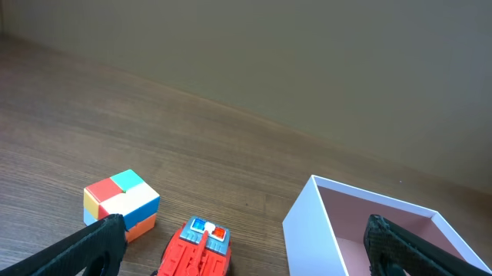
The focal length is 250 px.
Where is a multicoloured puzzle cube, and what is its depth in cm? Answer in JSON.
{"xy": [120, 195], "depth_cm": 23.4}
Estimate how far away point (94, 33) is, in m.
0.551
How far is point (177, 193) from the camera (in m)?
0.327
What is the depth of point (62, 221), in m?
0.245
